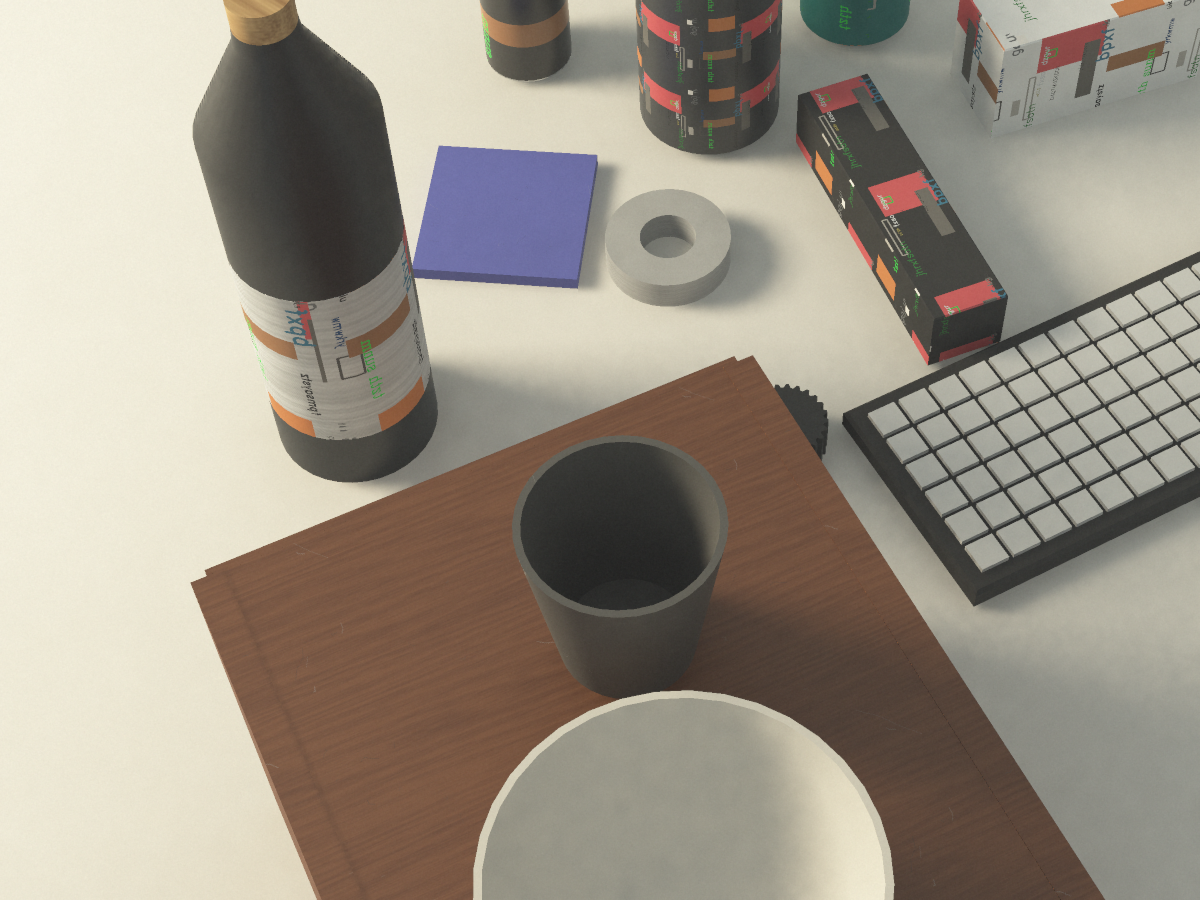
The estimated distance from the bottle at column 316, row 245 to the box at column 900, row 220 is 356 mm.
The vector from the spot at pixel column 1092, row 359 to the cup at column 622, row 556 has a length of 405 mm.
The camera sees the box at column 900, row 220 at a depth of 1172 mm.
